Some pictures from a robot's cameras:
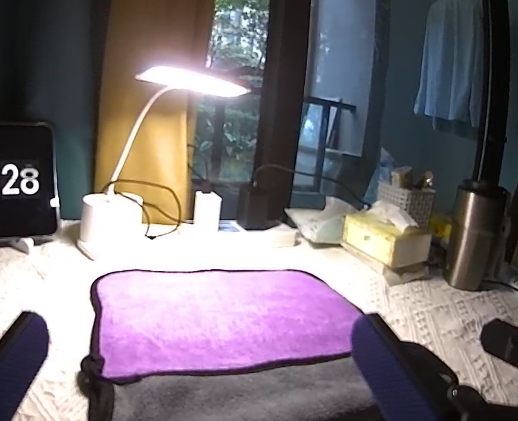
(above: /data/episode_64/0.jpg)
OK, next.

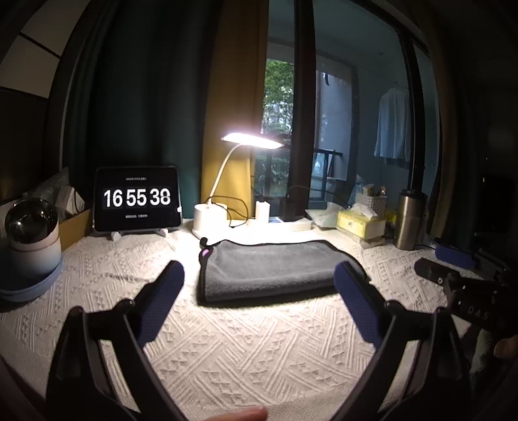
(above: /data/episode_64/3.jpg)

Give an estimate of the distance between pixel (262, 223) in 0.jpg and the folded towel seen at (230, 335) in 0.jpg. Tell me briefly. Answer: Roughly 290 millimeters in a straight line.
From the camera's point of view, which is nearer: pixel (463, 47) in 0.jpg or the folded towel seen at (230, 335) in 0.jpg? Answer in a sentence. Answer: The nearer one is the folded towel seen at (230, 335) in 0.jpg.
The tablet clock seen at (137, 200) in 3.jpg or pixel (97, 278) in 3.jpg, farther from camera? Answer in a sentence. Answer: The tablet clock seen at (137, 200) in 3.jpg is the more distant one.
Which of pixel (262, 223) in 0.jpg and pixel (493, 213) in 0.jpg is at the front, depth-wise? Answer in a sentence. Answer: Pixel (493, 213) in 0.jpg is closer.
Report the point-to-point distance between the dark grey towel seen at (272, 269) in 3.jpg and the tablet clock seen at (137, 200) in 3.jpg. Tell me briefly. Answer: Around 377 millimeters.
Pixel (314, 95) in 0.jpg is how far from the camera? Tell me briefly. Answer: Depth: 2813 millimeters.
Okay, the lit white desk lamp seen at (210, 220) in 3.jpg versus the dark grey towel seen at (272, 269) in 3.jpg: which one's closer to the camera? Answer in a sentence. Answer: That would be the dark grey towel.
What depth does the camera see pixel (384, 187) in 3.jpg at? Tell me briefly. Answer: 620 millimeters, roughly.
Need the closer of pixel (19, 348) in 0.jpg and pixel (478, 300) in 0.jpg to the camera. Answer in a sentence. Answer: The closer one is pixel (19, 348) in 0.jpg.
